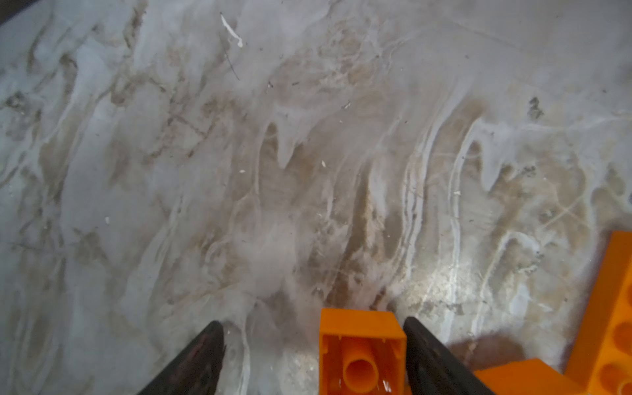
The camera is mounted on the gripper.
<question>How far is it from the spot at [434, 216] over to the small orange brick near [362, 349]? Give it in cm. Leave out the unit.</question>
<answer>6.2</answer>
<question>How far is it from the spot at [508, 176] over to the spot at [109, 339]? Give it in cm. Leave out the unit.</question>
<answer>20.9</answer>
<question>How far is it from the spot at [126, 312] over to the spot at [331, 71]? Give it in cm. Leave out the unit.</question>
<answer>15.4</answer>
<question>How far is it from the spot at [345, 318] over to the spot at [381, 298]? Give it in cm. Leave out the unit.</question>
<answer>2.3</answer>
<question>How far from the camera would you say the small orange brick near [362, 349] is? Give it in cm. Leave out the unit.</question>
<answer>8.4</answer>
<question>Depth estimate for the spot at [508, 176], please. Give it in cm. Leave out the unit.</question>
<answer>9.9</answer>
